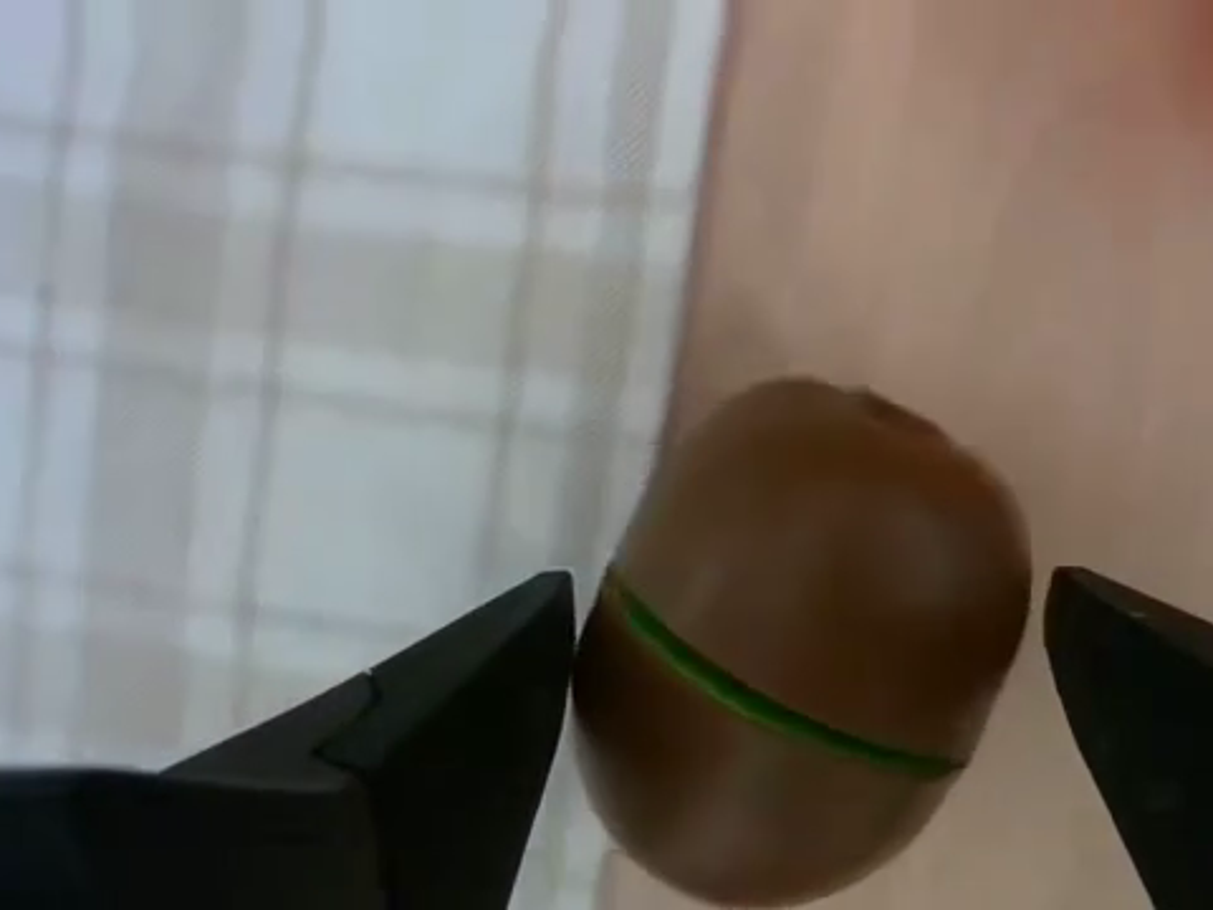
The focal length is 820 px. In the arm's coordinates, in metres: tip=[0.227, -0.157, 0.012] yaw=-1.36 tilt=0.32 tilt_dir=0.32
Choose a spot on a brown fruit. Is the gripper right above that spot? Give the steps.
Brown fruit: at (822, 559)
Where the gripper would land: (790, 606)
Error right in the image ≈ 0.002 m
Error up in the image ≈ 0.010 m
Image right, in the arm's axes = (cos(yaw), sin(yaw)) = (cos(-1.36), sin(-1.36)) = (0.209, -0.978)
Image up, in the arm's axes = (-sin(yaw), cos(yaw)) = (0.978, 0.209)
Move = error right × image right + error up × image up = 0.002 × (0.209, -0.978) + 0.010 × (0.978, 0.209) = (0.010, 0.000) m
Target = tip + move = (0.227, -0.157) + (0.010, 0.000) = (0.237, -0.157) m
Length of the move = √(0.010² + 0.000²) = 0.010 m
Lined up (within 0.02 m)? 0.010 < 0.02, so yes
